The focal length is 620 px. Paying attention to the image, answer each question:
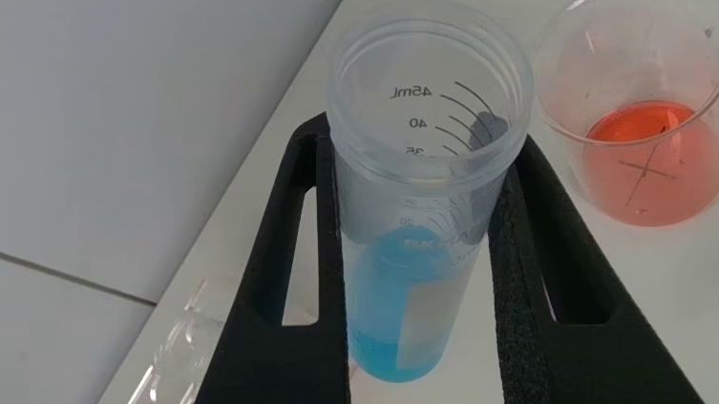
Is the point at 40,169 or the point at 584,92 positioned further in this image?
the point at 40,169

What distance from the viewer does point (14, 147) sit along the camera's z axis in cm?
35.2

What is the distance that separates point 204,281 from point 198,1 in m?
0.201

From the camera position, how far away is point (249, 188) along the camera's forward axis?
1.572ft

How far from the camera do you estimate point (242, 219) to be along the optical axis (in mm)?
471

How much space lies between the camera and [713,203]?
1.037 feet

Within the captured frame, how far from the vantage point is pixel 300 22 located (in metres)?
0.478

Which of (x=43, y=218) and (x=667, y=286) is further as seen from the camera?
(x=43, y=218)

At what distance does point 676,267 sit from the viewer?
314 millimetres

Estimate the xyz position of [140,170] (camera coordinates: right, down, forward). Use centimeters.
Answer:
(-14.9, -2.2, 42.0)

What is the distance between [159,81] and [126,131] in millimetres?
40

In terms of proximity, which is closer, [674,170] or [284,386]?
[284,386]

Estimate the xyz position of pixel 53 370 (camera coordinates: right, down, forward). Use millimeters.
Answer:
(-207, 114, 425)

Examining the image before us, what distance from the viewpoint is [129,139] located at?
0.406 m

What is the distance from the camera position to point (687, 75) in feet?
0.953

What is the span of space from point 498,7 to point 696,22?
19.5cm
